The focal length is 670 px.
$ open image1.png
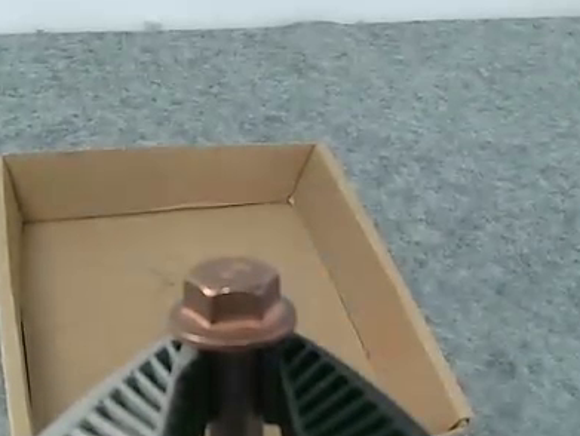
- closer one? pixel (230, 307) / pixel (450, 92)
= pixel (230, 307)
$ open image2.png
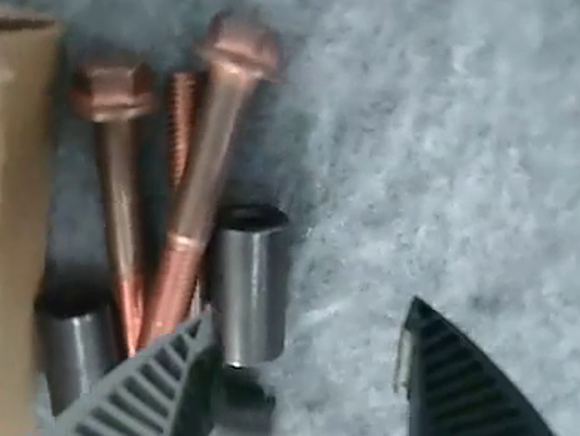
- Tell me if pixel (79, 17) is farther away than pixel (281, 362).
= no
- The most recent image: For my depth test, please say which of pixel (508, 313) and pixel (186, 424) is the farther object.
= pixel (508, 313)
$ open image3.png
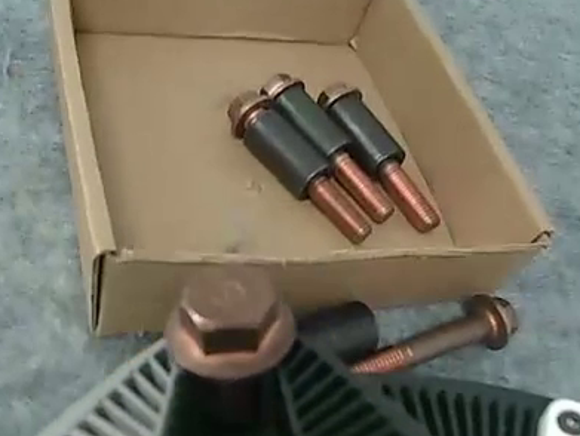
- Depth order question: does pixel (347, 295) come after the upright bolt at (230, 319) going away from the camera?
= yes
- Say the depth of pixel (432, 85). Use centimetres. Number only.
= 29.1
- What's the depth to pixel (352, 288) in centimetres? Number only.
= 22.0
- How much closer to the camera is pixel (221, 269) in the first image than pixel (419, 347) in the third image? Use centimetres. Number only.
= 10.8
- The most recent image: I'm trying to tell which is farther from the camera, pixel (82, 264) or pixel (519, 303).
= pixel (519, 303)
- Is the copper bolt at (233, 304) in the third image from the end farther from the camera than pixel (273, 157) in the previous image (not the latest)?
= no
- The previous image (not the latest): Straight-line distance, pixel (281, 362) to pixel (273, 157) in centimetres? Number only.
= 5.2
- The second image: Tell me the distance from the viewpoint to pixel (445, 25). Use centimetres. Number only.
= 13.2
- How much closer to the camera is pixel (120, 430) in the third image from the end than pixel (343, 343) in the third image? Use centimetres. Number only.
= 11.6
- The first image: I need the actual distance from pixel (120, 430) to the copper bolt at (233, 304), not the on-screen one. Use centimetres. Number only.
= 2.8
